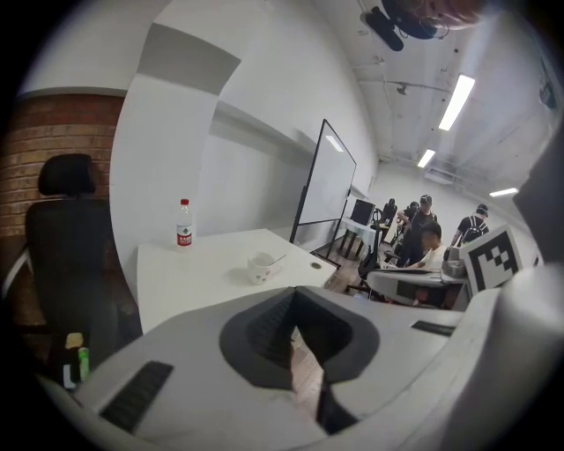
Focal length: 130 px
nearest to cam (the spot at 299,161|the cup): cup
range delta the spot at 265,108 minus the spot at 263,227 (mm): -582
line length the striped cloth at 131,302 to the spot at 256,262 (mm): Not in this picture.
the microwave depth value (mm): Can't see any microwave.
